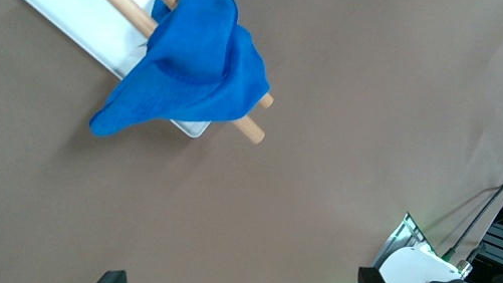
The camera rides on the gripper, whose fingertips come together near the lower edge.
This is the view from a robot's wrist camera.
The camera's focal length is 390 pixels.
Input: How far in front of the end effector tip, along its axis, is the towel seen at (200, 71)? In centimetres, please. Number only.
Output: 16.5
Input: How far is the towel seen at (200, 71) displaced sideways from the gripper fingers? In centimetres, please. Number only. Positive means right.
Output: -4.7
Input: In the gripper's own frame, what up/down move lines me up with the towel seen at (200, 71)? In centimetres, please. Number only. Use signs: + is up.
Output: 9.5
